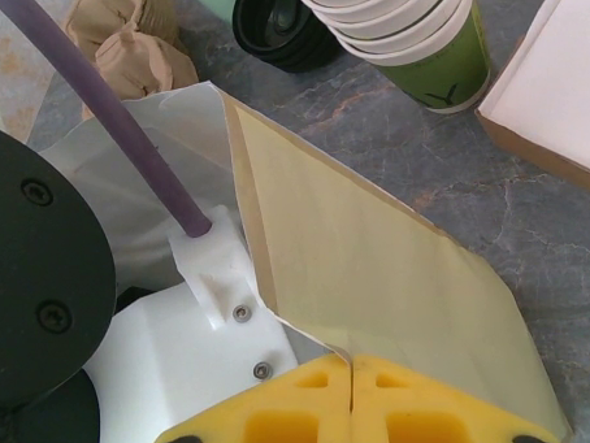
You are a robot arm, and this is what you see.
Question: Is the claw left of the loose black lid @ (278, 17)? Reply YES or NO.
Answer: NO

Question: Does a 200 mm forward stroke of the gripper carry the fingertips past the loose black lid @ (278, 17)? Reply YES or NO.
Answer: NO

